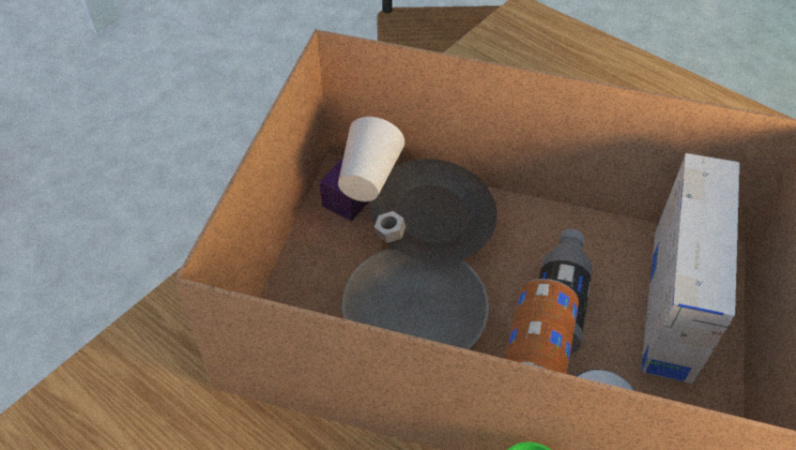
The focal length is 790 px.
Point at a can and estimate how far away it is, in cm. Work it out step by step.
Pixel: (543, 325)
Edges: (514, 316), (574, 330)
Span in the image = √((574 - 514)² + (330 - 316)²) = 62 px
Physical span ≈ 6.4 cm
Depth = focal length · physical span / span in the image = 790 · 6.4 / 62 = 81.5 cm
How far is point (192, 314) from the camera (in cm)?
79.1
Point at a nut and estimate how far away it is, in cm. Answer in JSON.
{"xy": [390, 232], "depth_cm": 95.1}
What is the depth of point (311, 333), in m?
0.753
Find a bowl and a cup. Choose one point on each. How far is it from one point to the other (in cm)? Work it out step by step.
Bowl: at (418, 298), depth ≈ 99.3 cm
Cup: at (369, 157), depth ≈ 97.2 cm
Difference across the image ≈ 18.5 cm
Depth difference = 99.3 - 97.2 = 2.1 cm
Total distance = √(difference across the image² + depth difference²) = √(18.5² + 2.1²) = 18.6 cm
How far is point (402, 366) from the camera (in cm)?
75.3
